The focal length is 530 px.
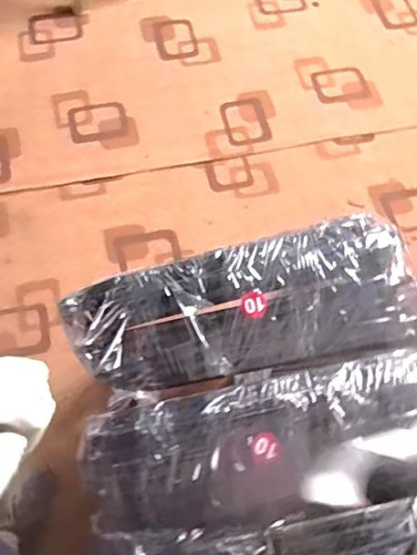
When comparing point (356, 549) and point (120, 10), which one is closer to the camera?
point (356, 549)

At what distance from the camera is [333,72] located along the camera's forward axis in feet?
5.93

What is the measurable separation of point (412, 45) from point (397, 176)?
0.54 meters

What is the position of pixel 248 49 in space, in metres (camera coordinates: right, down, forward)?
(0.140, -0.797, 1.824)

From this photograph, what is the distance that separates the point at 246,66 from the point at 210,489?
1.61 m

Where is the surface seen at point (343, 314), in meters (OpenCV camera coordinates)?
(0.130, 0.036, 0.519)

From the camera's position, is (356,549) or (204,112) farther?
(204,112)

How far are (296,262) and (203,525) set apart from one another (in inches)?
9.69

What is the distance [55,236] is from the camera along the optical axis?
4.988 feet

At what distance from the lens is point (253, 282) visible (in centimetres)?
50.8

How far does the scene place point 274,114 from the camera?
171.3 cm

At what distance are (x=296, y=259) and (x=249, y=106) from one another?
1.34 m

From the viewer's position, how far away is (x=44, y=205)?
5.079ft

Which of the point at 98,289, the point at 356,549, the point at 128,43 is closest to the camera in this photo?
the point at 356,549

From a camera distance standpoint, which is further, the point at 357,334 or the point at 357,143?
the point at 357,143

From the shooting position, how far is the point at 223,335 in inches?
19.74

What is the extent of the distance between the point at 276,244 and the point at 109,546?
307 millimetres

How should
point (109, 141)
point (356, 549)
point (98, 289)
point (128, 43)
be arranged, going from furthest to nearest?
point (128, 43), point (109, 141), point (98, 289), point (356, 549)

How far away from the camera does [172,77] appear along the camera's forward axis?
1782 mm

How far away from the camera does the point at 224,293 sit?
1.653 ft

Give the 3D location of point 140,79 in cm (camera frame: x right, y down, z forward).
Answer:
(-23.1, -67.8, 177.8)

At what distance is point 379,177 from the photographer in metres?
1.67

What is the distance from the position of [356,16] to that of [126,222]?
1.14 m
